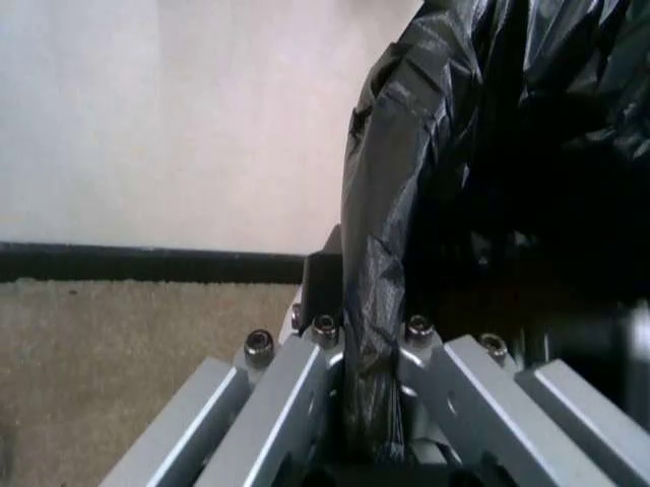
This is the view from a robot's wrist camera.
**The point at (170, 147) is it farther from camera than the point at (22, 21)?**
yes

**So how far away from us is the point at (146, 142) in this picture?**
about 391 mm

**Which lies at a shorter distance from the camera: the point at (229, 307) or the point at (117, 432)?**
the point at (117, 432)

